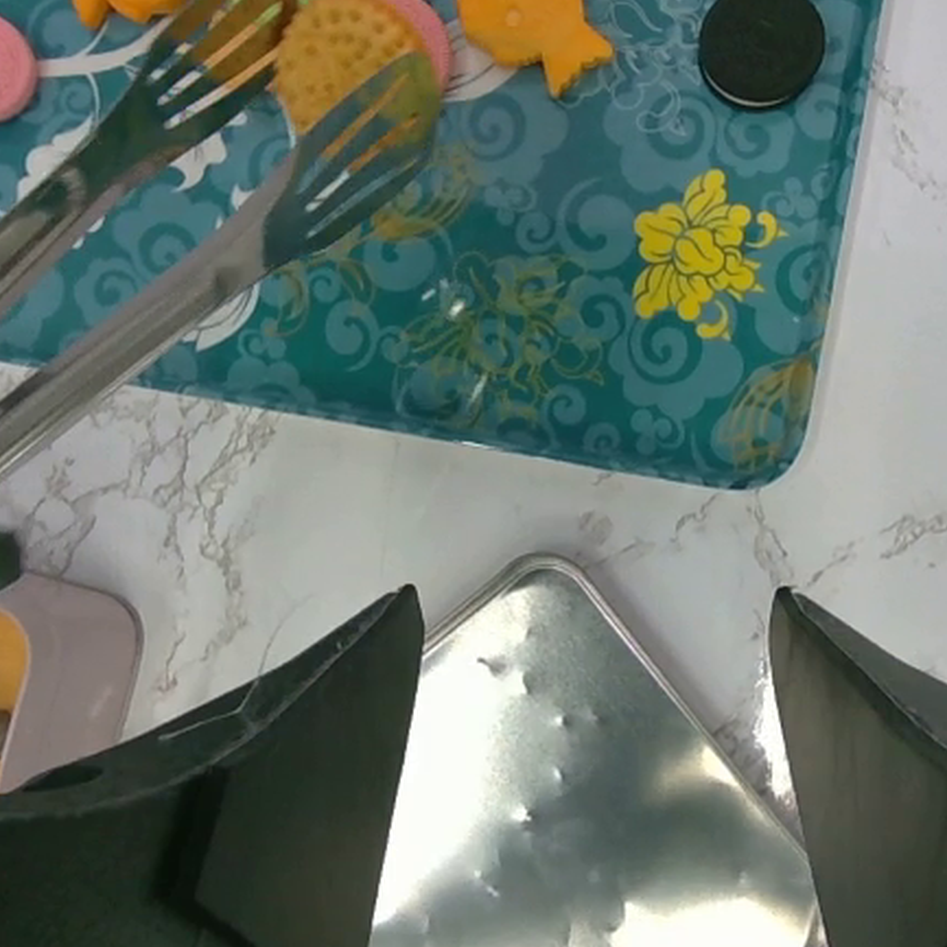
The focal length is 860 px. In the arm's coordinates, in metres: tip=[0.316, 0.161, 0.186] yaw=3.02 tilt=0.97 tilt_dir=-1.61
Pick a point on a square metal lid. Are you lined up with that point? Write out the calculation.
Square metal lid: at (585, 845)
Going straight down, the gripper lands at: (647, 597)
Offset right in the picture: about -0.024 m
Offset up in the picture: about -0.092 m
Picture right, in the arm's axes = (cos(yaw), sin(yaw)) = (cos(3.02), sin(3.02)) = (-0.993, 0.121)
Picture up, in the arm's axes = (-sin(yaw), cos(yaw)) = (-0.121, -0.993)
Move = offset right * picture right + offset up * picture up = -0.024 * (-0.993, 0.121) + (-0.092) * (-0.121, -0.993) = (0.035, 0.088) m
Goal = tip + move = (0.316, 0.161) + (0.035, 0.088) = (0.351, 0.249) m
Distance to move = sqrt(0.035^2 + 0.088^2) = 0.095 m
Lined up (within 0.02 m)? 0.095 >= 0.02, so no
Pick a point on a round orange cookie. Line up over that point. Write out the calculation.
Round orange cookie: at (344, 57)
Going straight down, the gripper lands at: (647, 597)
Offset right in the picture: about -0.071 m
Offset up in the picture: about 0.140 m
Picture right, in the arm's axes = (cos(yaw), sin(yaw)) = (cos(3.02), sin(3.02)) = (-0.993, 0.121)
Picture up, in the arm's axes = (-sin(yaw), cos(yaw)) = (-0.121, -0.993)
Move = offset right * picture right + offset up * picture up = -0.071 * (-0.993, 0.121) + 0.140 * (-0.121, -0.993) = (0.054, -0.148) m
Goal = tip + move = (0.316, 0.161) + (0.054, -0.148) = (0.370, 0.013) m
Distance to move = sqrt(0.054^2 + (-0.148)^2) = 0.158 m
Lined up already (within 0.02 m)? 0.158 >= 0.02, so no
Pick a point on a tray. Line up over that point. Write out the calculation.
Tray: at (563, 298)
Going straight down, the gripper lands at: (647, 597)
Offset right in the picture: about -0.031 m
Offset up in the picture: about 0.114 m
Picture right, in the arm's axes = (cos(yaw), sin(yaw)) = (cos(3.02), sin(3.02)) = (-0.993, 0.121)
Picture up, in the arm's axes = (-sin(yaw), cos(yaw)) = (-0.121, -0.993)
Move = offset right * picture right + offset up * picture up = -0.031 * (-0.993, 0.121) + 0.114 * (-0.121, -0.993) = (0.017, -0.117) m
Goal = tip + move = (0.316, 0.161) + (0.017, -0.117) = (0.333, 0.044) m
Distance to move = sqrt(0.017^2 + (-0.117)^2) = 0.118 m
Lined up already (within 0.02 m)? 0.118 >= 0.02, so no
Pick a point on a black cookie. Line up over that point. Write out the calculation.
Black cookie: at (762, 42)
Going straight down, the gripper lands at: (647, 597)
Offset right in the picture: about 0.046 m
Offset up in the picture: about 0.204 m
Picture right, in the arm's axes = (cos(yaw), sin(yaw)) = (cos(3.02), sin(3.02)) = (-0.993, 0.121)
Picture up, in the arm's axes = (-sin(yaw), cos(yaw)) = (-0.121, -0.993)
Move = offset right * picture right + offset up * picture up = 0.046 * (-0.993, 0.121) + 0.204 * (-0.121, -0.993) = (-0.070, -0.197) m
Goal = tip + move = (0.316, 0.161) + (-0.070, -0.197) = (0.246, -0.036) m
Distance to move = sqrt((-0.070)^2 + (-0.197)^2) = 0.209 m
Lined up already (within 0.02 m)? 0.209 >= 0.02, so no
